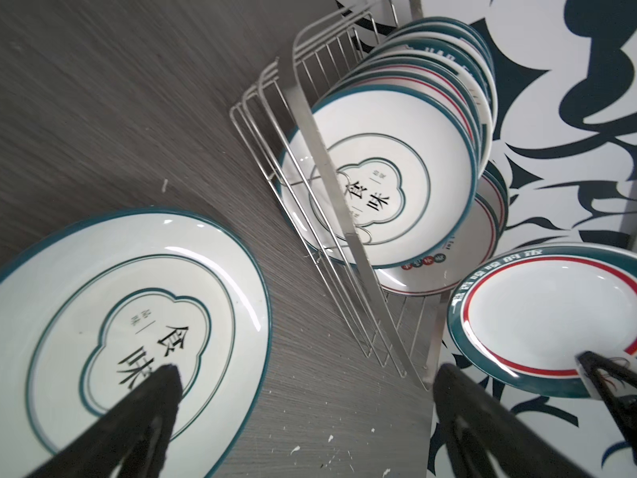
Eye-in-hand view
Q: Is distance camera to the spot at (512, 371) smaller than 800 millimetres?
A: Yes
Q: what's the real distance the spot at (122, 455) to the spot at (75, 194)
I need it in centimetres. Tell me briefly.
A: The spot at (122, 455) and the spot at (75, 194) are 15.3 centimetres apart.
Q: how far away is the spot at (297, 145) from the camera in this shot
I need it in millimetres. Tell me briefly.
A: The range from the camera to the spot at (297, 145) is 240 millimetres.
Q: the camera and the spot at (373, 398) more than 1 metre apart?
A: No
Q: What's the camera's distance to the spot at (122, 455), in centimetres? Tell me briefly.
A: The depth of the spot at (122, 455) is 6.8 centimetres.
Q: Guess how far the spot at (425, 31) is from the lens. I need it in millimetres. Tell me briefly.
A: Seen from the camera, the spot at (425, 31) lies at a depth of 275 millimetres.
